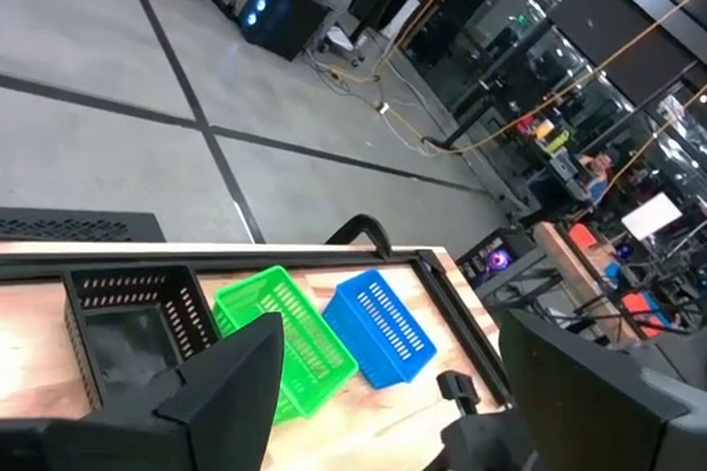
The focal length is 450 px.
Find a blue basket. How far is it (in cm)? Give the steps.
Position in the image: (361, 330)
Edges: (342, 283), (412, 378)
Size in the image = √((412 − 342)² + (378 − 283)²) = 118 px
Physical size ≈ 15.6 cm
Distance from the camera = focal length × physical size ÷ size in the image = 450 × 15.6 ÷ 118 = 59.5 cm
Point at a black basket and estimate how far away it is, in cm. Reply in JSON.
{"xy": [142, 324], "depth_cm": 42.2}
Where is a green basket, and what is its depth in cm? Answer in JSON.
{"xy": [320, 366], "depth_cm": 51.8}
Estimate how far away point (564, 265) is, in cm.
193.4
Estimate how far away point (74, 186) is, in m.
1.502
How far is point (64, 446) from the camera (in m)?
0.037
